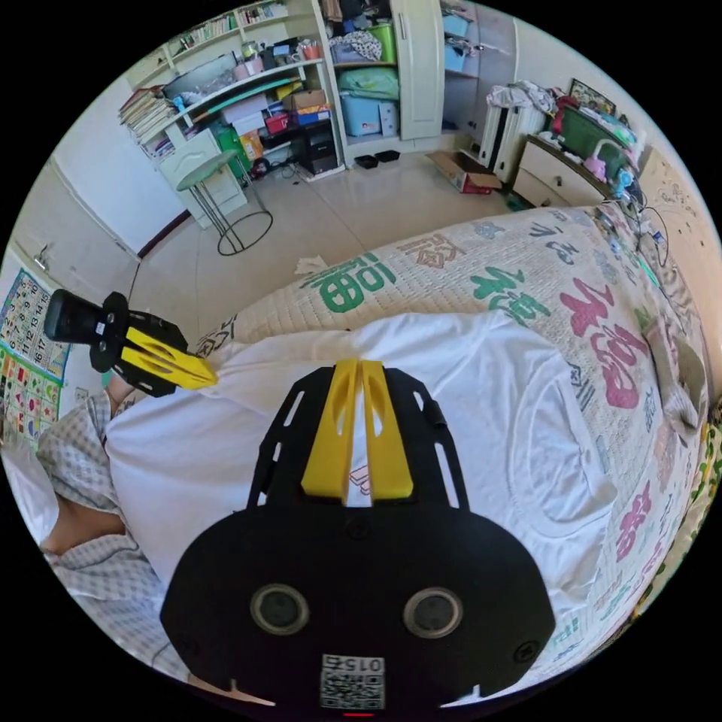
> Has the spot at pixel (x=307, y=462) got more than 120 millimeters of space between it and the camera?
No
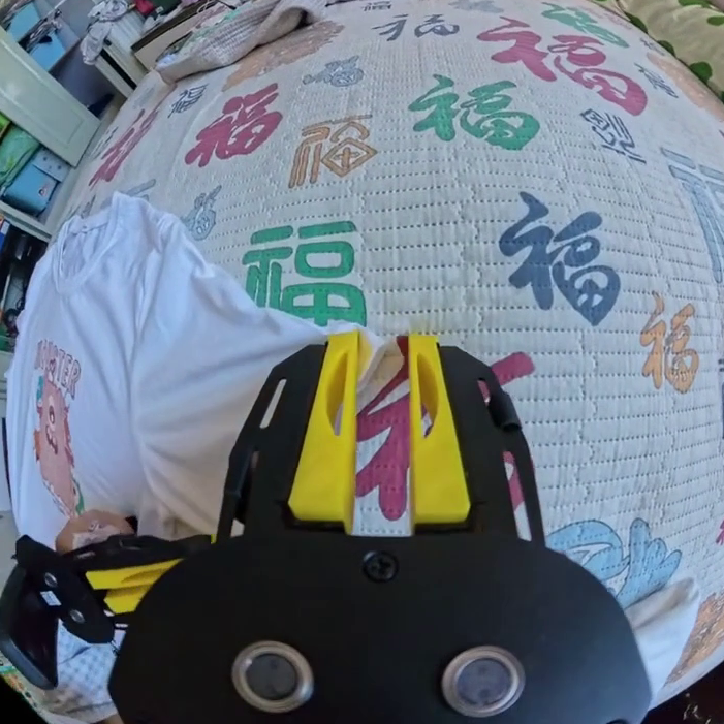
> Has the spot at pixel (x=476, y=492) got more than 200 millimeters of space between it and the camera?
No
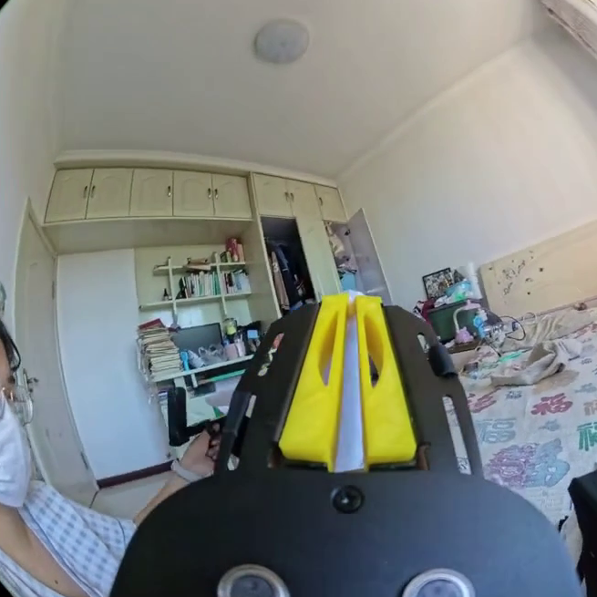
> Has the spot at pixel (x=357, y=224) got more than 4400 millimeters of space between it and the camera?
No
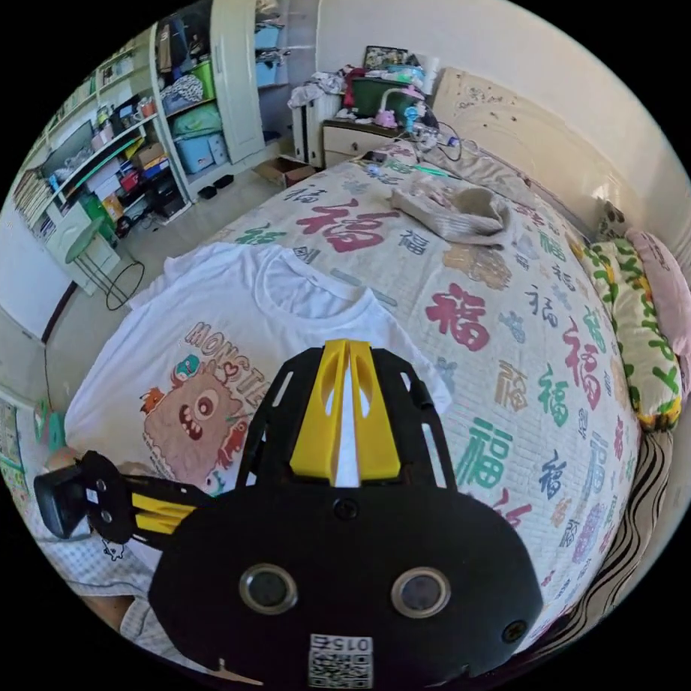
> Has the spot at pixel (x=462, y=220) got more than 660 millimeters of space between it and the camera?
No
